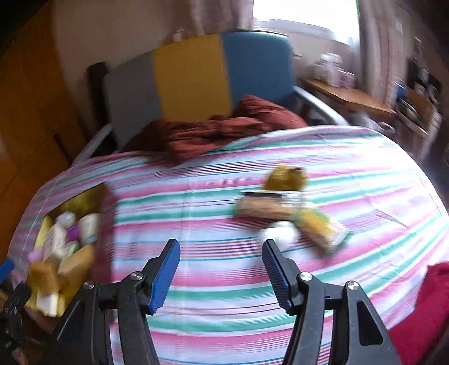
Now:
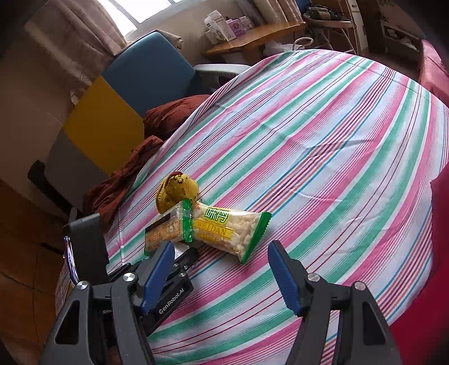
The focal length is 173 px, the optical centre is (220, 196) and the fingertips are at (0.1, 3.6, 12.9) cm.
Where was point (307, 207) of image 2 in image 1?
[368, 241]
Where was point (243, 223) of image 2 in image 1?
[337, 230]
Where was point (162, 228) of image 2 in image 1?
[271, 201]
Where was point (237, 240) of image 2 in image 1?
[332, 239]
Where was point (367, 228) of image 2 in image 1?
[391, 270]
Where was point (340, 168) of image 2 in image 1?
[388, 231]
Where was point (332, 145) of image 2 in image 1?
[388, 216]
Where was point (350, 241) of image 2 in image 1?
[382, 272]
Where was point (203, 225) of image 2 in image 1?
[311, 217]
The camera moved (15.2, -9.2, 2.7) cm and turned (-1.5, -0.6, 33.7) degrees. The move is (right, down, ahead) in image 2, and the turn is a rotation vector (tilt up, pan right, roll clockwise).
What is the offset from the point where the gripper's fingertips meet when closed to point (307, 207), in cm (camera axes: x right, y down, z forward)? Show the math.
Same point in image 1: (368, 241)
Lens distortion: too large to triangulate
Depth by eye ≈ 17.5 cm
Right of the camera ≈ 9.7 cm
Down from the camera ≈ 1.2 cm
Offset = (right, down, depth) − fingertips = (9.7, 1.2, 17.5) − (0.1, 3.6, 12.9) = (9.6, -2.4, 4.6) cm
Is that point where the fingertips would close? no
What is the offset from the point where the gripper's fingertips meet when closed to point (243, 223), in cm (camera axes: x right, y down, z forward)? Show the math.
Same point in image 1: (337, 230)
Lens distortion: too large to triangulate
Depth by eye ≈ 18.7 cm
Right of the camera = (x − centre x) × depth / focal length = (243 − 220) × 18.7 / 173 = 2.5 cm
Down from the camera = (y − centre y) × depth / focal length = (223 − 196) × 18.7 / 173 = 2.9 cm
Offset = (right, down, depth) − fingertips = (2.5, 2.9, 18.7) − (0.1, 3.6, 12.9) = (2.4, -0.7, 5.8) cm
Is that point where the fingertips would close? no
